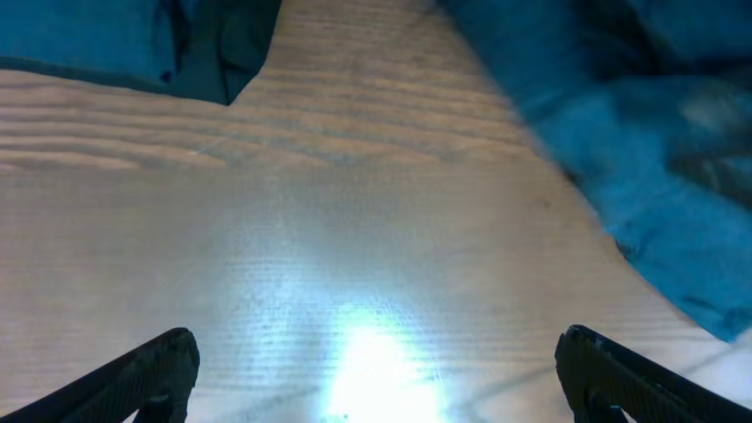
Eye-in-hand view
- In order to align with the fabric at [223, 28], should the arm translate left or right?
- left
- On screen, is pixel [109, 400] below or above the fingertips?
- below
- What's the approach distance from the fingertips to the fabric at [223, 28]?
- about 19.5 centimeters
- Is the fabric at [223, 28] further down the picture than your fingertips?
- no
